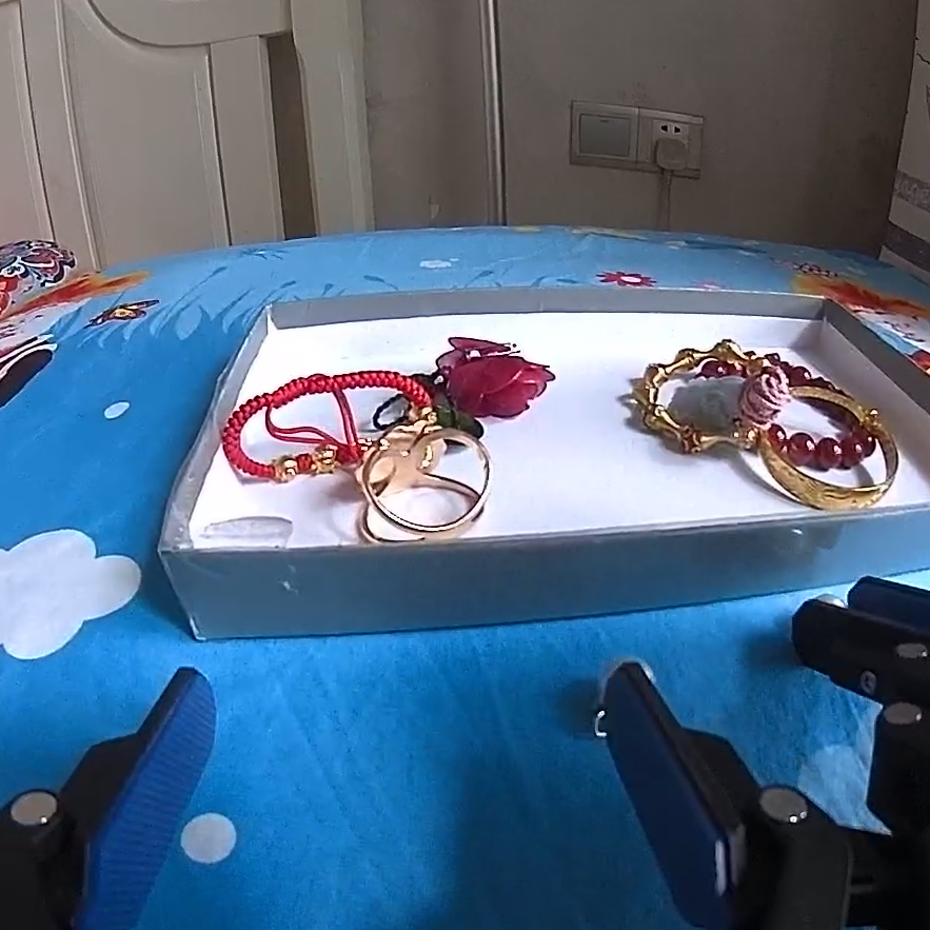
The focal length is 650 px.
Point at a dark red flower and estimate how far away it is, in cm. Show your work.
Location: (487, 377)
Edge pixels: (442, 356), (529, 404)
Size in pixels = sqrt((529 - 442)**2 + (404 - 356)**2) = 99 px
Physical size ~ 3.9 cm
Distance from the camera = focal length * physical size / size in pixels = 650 * 3.9 / 99 = 25.6 cm
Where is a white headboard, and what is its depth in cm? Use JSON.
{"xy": [24, 87], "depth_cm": 70.0}
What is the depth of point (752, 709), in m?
0.140
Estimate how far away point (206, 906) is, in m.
0.111
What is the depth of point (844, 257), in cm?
48.3
